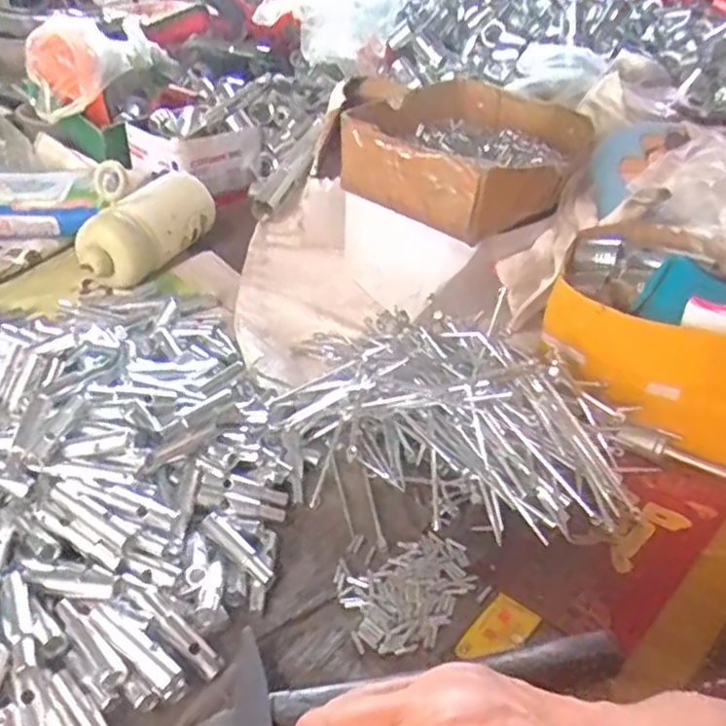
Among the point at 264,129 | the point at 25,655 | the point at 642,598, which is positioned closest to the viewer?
the point at 25,655

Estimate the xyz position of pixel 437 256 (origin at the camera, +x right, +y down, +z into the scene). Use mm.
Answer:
(59, -84, 556)

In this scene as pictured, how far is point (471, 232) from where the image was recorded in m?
0.534

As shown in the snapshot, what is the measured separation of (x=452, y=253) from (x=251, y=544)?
0.900 feet

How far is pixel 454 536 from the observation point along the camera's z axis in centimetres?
40.3

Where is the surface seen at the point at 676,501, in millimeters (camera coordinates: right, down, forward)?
(189, 83, 423)

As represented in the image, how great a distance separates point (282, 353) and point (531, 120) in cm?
31.0

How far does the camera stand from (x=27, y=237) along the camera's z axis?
2.186 feet

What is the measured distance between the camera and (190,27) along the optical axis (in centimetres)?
109.3

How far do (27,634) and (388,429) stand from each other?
23.1cm

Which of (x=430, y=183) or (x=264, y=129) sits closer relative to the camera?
(x=430, y=183)

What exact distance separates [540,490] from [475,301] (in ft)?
0.715

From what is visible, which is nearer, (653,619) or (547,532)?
(653,619)

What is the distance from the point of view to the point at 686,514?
0.416 meters

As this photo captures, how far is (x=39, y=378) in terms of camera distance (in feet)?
1.378

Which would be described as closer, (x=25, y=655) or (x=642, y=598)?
(x=25, y=655)

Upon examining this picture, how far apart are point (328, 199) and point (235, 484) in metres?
0.337

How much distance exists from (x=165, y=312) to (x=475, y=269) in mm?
254

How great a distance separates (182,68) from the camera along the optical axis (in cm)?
97.0

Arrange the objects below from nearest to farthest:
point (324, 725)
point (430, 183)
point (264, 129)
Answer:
point (324, 725), point (430, 183), point (264, 129)

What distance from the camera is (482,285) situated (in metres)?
0.578

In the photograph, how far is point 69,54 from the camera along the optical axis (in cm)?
81.2

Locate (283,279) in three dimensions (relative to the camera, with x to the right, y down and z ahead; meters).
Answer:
(-0.075, -0.079, 0.665)
